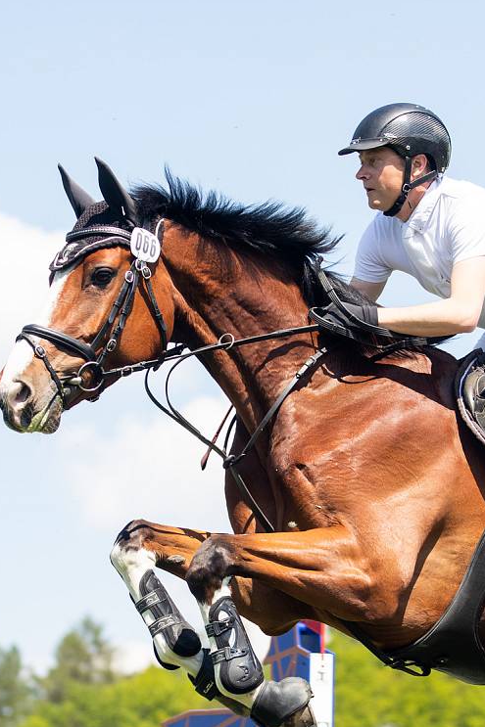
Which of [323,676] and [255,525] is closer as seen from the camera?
[255,525]

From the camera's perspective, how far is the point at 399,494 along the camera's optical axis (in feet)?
33.7

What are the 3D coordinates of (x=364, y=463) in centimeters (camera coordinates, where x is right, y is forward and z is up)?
(55, 1035, -45)

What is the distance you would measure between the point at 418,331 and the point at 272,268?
43.4 inches

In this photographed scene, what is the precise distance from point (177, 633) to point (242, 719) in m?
4.59

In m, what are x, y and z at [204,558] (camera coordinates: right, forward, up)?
(-0.16, 9.73, -0.82)

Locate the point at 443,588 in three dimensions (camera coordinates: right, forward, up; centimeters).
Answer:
(89, 1030, -100)

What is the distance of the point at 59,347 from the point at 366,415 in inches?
57.2

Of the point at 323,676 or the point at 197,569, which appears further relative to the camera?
the point at 323,676

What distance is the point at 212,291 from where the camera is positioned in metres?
11.3

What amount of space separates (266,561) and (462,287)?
1.69 meters

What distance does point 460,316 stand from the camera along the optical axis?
10.5 metres

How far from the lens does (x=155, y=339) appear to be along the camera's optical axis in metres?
11.0

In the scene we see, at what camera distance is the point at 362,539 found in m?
9.89

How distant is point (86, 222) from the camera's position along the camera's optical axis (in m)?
11.2

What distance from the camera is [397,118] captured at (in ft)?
36.7

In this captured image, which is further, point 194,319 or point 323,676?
point 323,676

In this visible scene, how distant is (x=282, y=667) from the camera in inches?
571

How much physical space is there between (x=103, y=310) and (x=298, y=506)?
4.37ft

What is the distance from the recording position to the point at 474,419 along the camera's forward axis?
34.8 ft

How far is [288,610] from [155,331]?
1.49 meters
